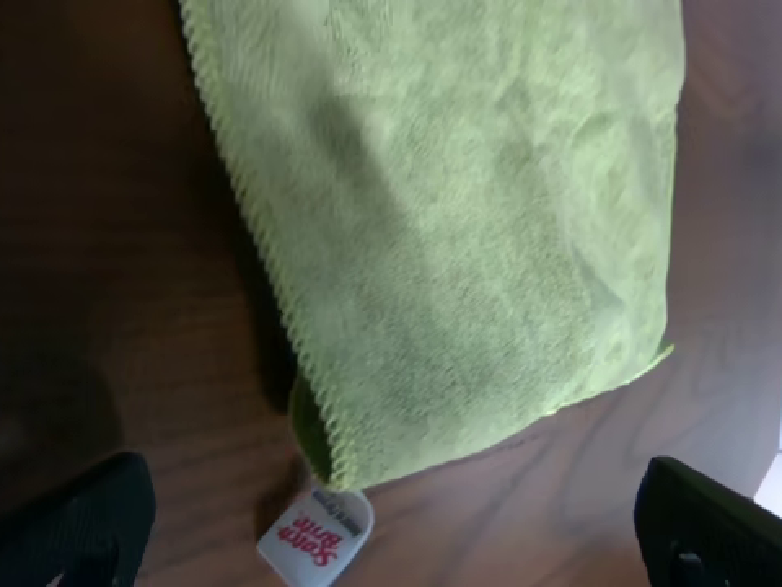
What's the hand-relative offset to the small white tag?
Answer: 18mm to the left, 37mm down, 17mm forward
What's the approach distance from the fingertips to the cloth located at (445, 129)?
Answer: 97mm
Across and up/down, how far is the cloth from where the TCP is pointing?
Answer: 18mm to the right, 46mm up
